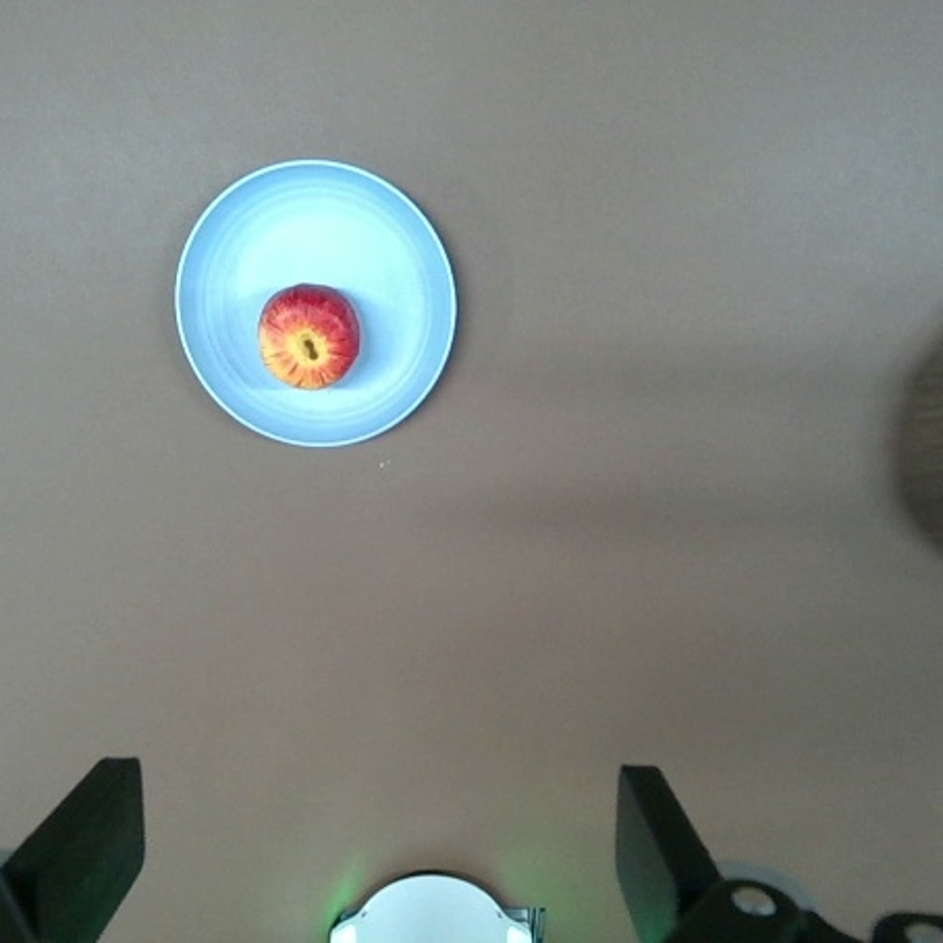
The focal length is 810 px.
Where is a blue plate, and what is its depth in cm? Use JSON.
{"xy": [308, 219], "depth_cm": 57.2}
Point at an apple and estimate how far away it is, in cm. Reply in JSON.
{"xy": [308, 320], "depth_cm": 53.4}
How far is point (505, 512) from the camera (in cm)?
64.2
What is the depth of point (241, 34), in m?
0.544
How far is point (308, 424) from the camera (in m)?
0.606
